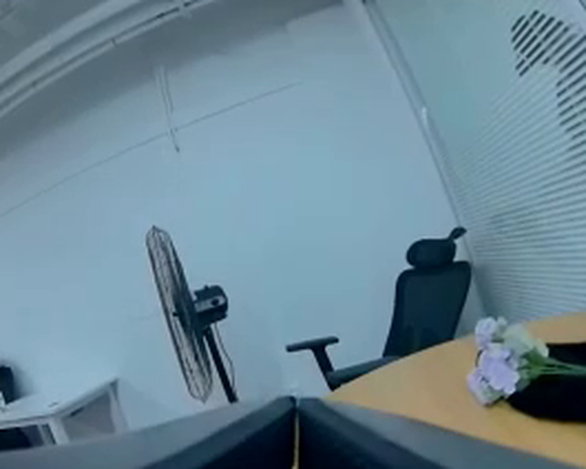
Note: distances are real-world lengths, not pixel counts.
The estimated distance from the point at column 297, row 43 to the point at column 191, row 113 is three feet.
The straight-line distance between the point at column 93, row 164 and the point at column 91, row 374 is five feet.
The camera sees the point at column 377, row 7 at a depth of five feet.
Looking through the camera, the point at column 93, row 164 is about seven feet away.
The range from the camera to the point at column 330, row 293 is six feet.
